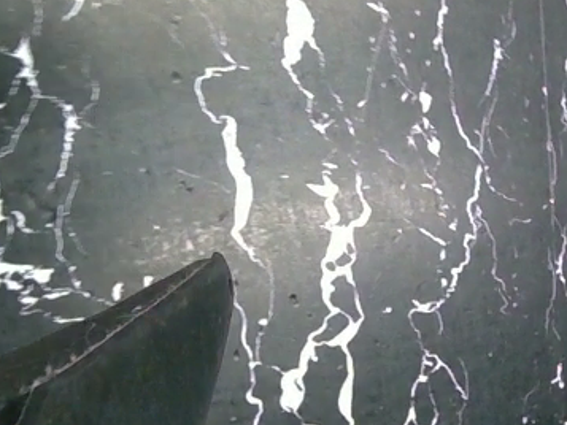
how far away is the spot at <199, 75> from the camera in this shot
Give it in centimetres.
28.1 centimetres
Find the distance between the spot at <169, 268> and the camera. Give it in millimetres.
296 millimetres
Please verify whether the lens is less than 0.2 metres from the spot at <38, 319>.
No
